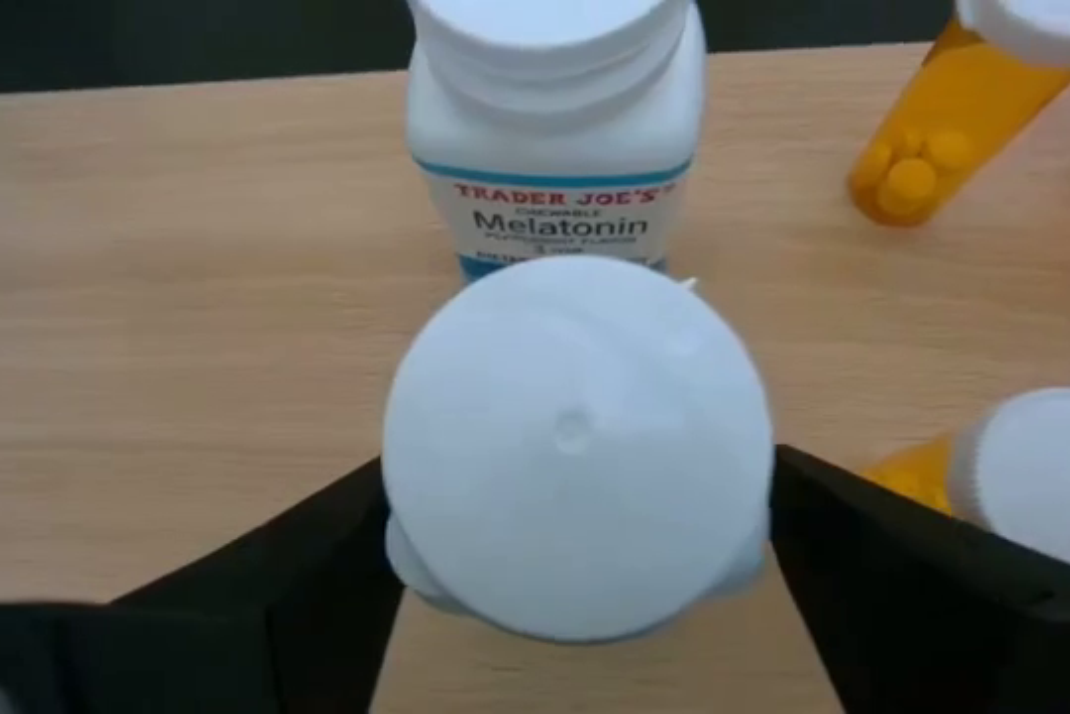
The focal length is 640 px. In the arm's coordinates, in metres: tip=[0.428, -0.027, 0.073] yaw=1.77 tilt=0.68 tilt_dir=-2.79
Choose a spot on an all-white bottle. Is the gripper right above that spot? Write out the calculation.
All-white bottle: pixel (571, 447)
Going straight down, the gripper lands at: (589, 468)
Error right in the picture ≈ 0.000 m
Error up in the picture ≈ -0.005 m (measured in the arm's xy plane; from this camera angle, the point appears above the landing spot)
Picture right, in the arm's axes = (cos(yaw), sin(yaw)) = (cos(1.77), sin(1.77)) = (-0.198, 0.980)
Picture up, in the arm's axes = (-sin(yaw), cos(yaw)) = (-0.980, -0.198)
Move = error right × picture right + error up × picture up = 0.000 × (-0.198, 0.980) + (-0.005) × (-0.980, -0.198) = (0.005, 0.001) m
Goal = tip + move = (0.428, -0.027) + (0.005, 0.001) = (0.433, -0.026) m
Distance to move = √(0.005² + 0.001²) = 0.005 m
Lined up (within 0.02 m)? 0.005 < 0.02, so yes
